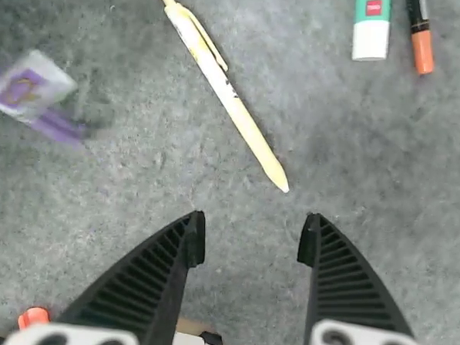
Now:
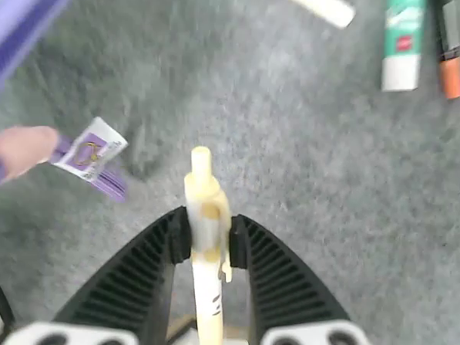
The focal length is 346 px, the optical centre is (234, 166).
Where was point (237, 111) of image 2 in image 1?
[197, 72]
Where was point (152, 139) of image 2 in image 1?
[98, 96]
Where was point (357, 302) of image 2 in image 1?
hidden
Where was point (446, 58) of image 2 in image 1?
[417, 30]
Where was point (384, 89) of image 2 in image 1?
[354, 57]
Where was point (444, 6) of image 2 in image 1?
out of view
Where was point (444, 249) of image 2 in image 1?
[412, 238]
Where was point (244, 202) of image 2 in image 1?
[201, 176]
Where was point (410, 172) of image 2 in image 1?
[378, 151]
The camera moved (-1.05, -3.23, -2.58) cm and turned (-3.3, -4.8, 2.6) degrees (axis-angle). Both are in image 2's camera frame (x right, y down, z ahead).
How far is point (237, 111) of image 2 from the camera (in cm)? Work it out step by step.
In image 1: (197, 72)
Lens distortion: small
With the camera's turn undone = (197, 72) rotated by (3.3, 4.8, -2.6) degrees = (221, 52)
Disparity in y = 52 - 111 = -59 px
Pixels from centre = 52 - 166 = -114 px
Depth = (focal length · move down - pixels from centre · move ahead) / disparity = (346 · (-3.23) - (-114) · (-2.58)) / (-59) = (-1117.58 - 294.12) / (-59) = -1411.7 / (-59) = 23.9 cm
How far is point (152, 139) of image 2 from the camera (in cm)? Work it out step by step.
In image 1: (98, 96)
Lens distortion: small
With the camera's turn undone = (98, 96) rotated by (3.3, 4.8, -2.6) degrees = (126, 83)
Disparity in y = 83 - 139 = -56 px
Pixels from centre = 83 - 166 = -83 px
Depth = (focal length · move down - pixels from centre · move ahead) / disparity = (346 · (-3.23) - (-83) · (-2.58)) / (-56) = (-1117.58 - 214.14) / (-56) = -1331.72 / (-56) = 23.8 cm
